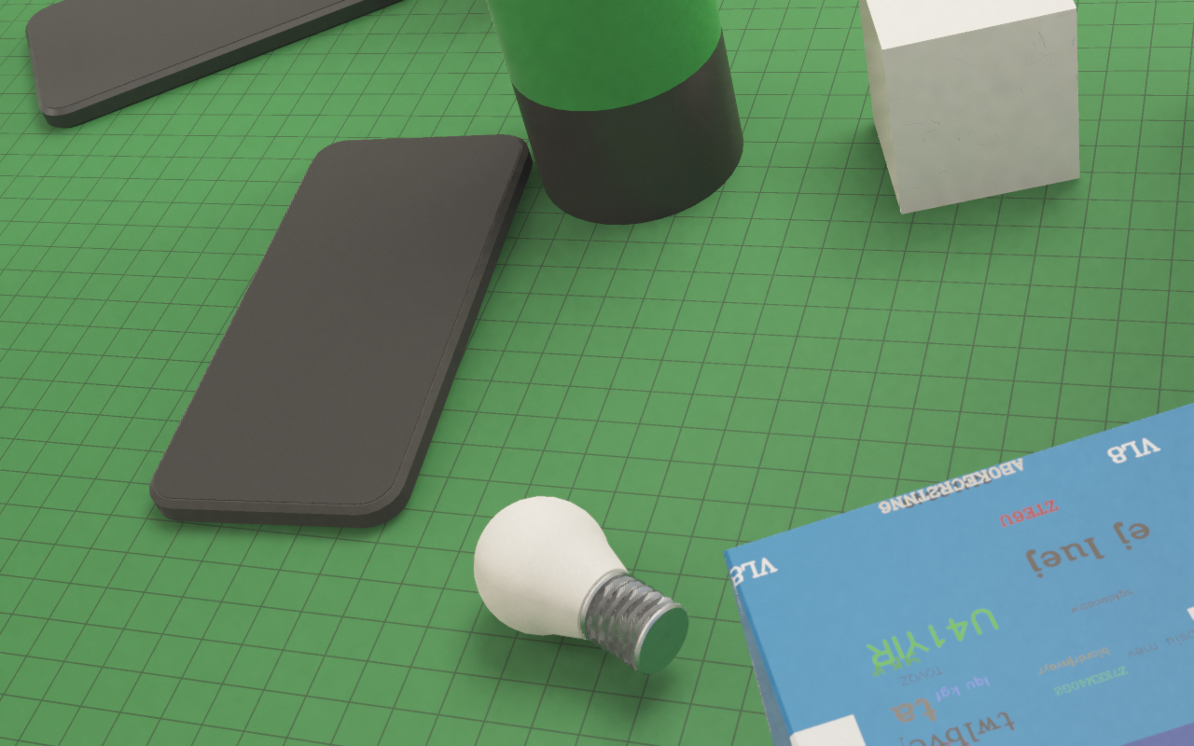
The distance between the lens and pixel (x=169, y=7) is 0.595 m.
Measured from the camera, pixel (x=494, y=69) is 0.539 m away.
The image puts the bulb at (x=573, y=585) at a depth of 0.355 m.
